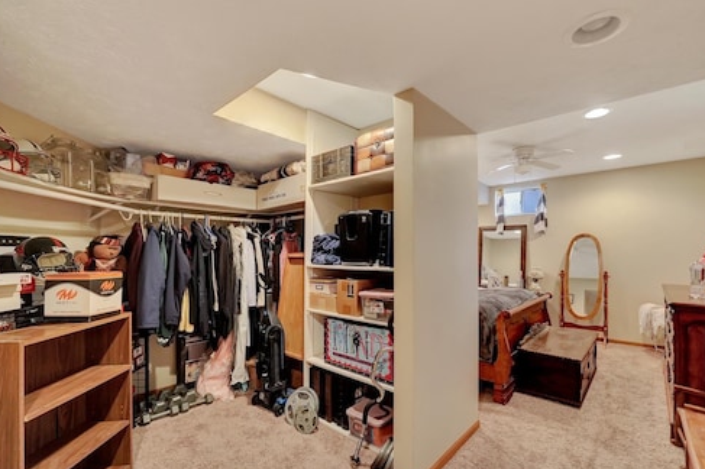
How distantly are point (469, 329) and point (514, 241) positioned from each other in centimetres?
388

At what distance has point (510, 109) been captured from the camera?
1.97 metres

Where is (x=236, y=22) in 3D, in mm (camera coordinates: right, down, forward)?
(-436, -784, 1259)

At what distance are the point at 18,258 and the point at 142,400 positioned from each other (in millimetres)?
1463

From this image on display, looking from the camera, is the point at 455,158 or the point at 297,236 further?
the point at 297,236

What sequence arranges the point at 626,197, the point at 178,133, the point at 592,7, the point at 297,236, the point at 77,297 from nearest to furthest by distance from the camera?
the point at 592,7 → the point at 77,297 → the point at 178,133 → the point at 297,236 → the point at 626,197

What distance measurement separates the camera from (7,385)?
3.98 ft

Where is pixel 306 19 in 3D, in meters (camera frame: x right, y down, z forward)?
(-0.17, -0.78, 1.24)

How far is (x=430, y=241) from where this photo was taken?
183 centimetres

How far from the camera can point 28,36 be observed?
1331 millimetres

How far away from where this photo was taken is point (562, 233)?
5043 millimetres

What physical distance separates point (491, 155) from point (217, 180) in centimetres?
321

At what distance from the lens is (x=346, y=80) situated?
1.65 meters

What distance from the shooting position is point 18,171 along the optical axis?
1651 mm

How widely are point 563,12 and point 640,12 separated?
262 mm

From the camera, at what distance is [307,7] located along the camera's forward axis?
118 cm

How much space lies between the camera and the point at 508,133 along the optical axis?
3.34 m

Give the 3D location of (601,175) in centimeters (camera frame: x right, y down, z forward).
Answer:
(365, -82, 477)

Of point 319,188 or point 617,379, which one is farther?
point 617,379

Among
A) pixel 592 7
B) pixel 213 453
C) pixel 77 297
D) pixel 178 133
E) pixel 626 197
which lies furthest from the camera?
pixel 626 197

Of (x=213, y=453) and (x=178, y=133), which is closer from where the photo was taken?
(x=213, y=453)

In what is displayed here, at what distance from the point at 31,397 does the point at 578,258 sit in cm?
608

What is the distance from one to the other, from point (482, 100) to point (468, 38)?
59 centimetres
